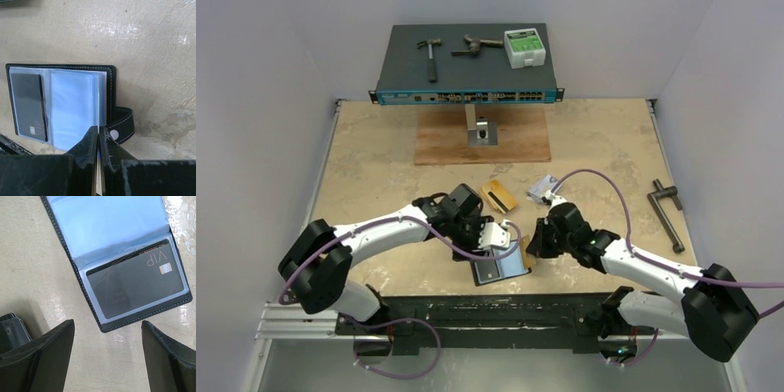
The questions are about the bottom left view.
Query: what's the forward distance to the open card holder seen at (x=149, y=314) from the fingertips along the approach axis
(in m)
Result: Only counting the approach direction, the open card holder seen at (x=149, y=314) is forward of the fingertip plane by 0.029 m.
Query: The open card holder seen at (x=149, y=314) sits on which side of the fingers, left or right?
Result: Relative to my fingers, the open card holder seen at (x=149, y=314) is on my right.
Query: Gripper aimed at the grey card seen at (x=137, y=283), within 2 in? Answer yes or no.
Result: yes
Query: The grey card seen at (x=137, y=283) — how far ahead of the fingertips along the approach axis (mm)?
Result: The forward offset of the grey card seen at (x=137, y=283) from the gripper's fingertips along the approach axis is 44 mm.
